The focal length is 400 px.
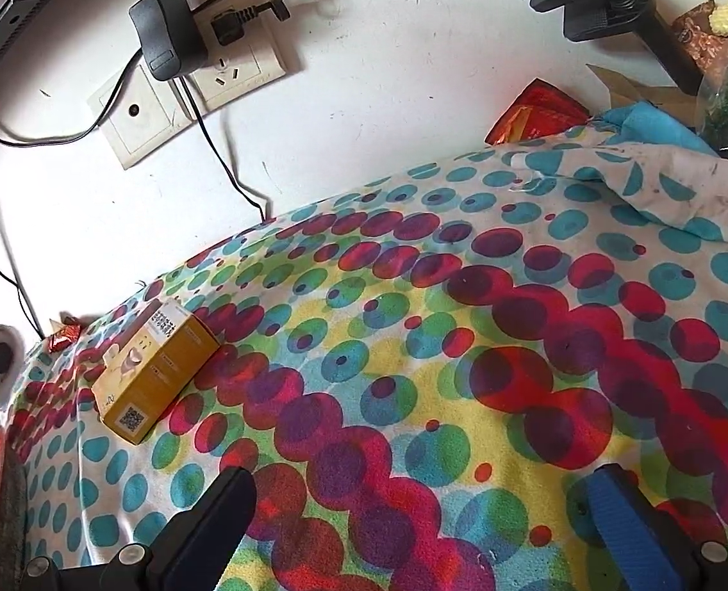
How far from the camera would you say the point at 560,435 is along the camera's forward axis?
0.113m

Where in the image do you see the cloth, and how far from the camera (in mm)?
(486, 337), 158 mm

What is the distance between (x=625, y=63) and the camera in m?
0.251

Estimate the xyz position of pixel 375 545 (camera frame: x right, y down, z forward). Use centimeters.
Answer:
(0.1, 8.2, 11.2)

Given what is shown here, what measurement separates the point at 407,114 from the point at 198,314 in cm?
22.6

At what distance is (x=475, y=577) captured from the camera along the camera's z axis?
9.1 cm

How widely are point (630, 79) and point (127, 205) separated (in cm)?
48.0

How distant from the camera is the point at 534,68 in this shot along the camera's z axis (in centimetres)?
26.9

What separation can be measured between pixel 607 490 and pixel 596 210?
16.5cm

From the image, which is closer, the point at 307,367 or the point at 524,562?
the point at 524,562

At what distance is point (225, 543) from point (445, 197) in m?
0.243

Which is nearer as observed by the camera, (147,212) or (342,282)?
(342,282)

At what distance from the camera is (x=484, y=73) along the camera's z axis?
0.906 ft

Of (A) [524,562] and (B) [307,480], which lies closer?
(A) [524,562]

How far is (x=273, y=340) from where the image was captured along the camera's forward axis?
21.9cm

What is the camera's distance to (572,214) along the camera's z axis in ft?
0.649

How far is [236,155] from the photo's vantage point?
1.041 ft

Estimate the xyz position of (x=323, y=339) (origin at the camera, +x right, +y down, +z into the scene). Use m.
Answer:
(-0.021, 0.022, 0.202)
